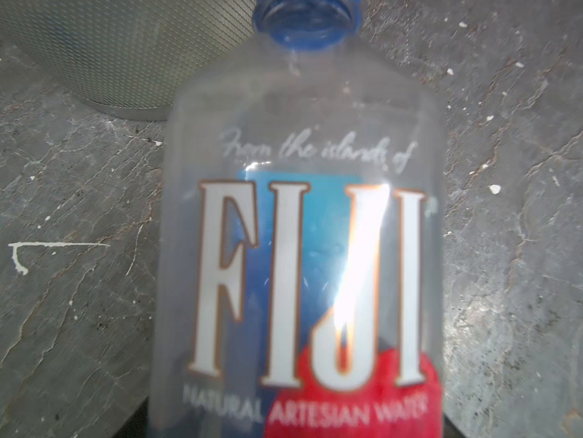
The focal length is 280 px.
The distance from the camera to the surface at <10, 65> is 8.9in.
From the surface at <10, 291> to the surface at <80, 203> it is 2.6in.
The distance from the camera to the surface at <144, 57> is 6.1in.
